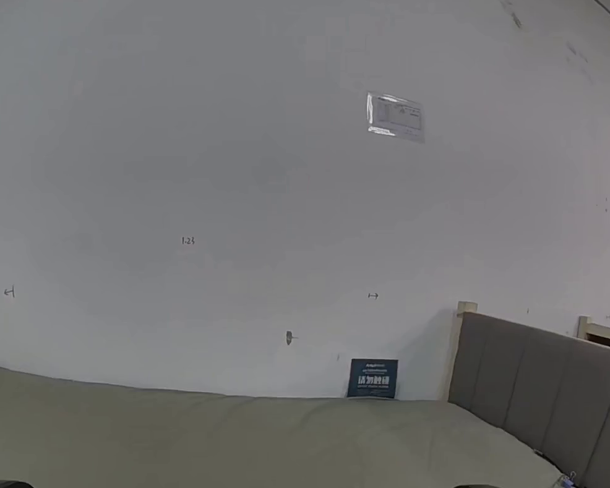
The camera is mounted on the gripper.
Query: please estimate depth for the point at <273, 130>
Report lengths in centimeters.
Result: Roughly 111.7 cm from the viewpoint.
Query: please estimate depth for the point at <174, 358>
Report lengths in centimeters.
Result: Roughly 99.9 cm from the viewpoint.
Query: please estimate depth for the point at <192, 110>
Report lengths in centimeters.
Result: Roughly 106.5 cm from the viewpoint.
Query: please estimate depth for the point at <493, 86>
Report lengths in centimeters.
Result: Roughly 134.0 cm from the viewpoint.
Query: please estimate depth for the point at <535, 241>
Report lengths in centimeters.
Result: Roughly 133.0 cm from the viewpoint.
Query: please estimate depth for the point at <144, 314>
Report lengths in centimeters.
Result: Roughly 99.0 cm from the viewpoint.
